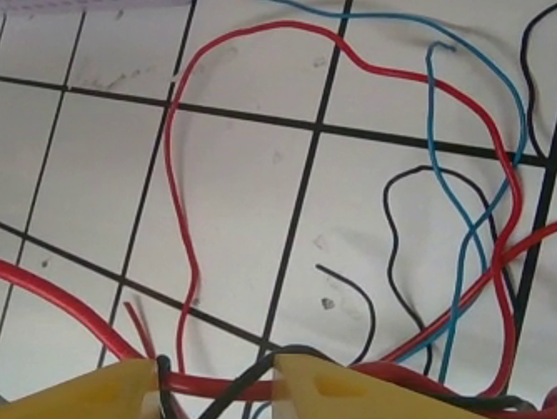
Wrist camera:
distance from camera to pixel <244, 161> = 32.2 centimeters.
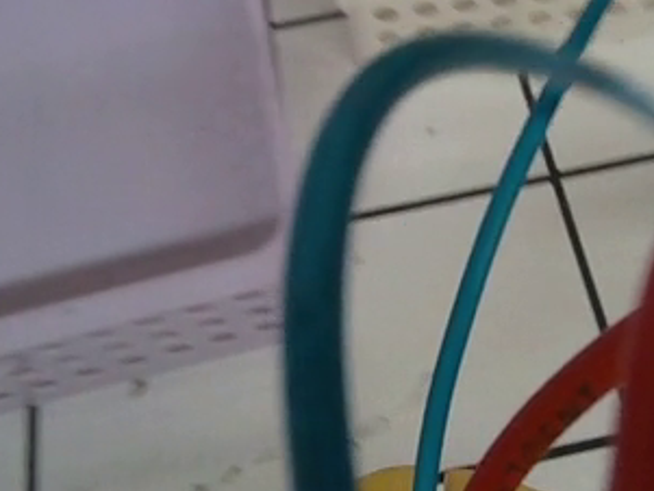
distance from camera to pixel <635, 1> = 31.5 centimeters.
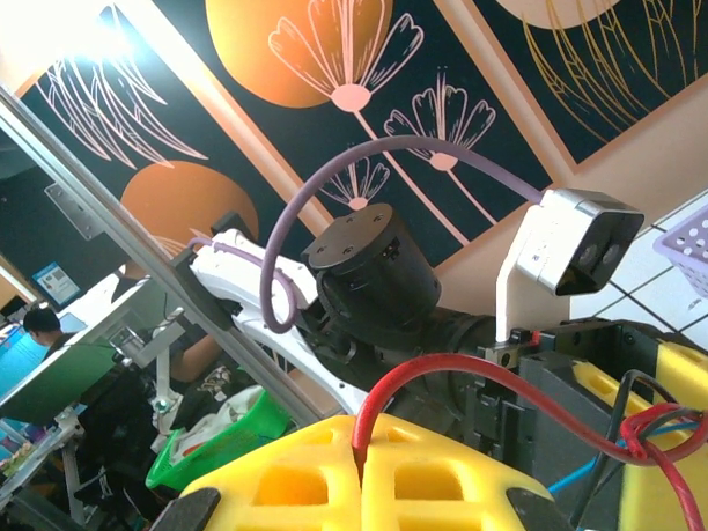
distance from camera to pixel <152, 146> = 70.5 centimeters.
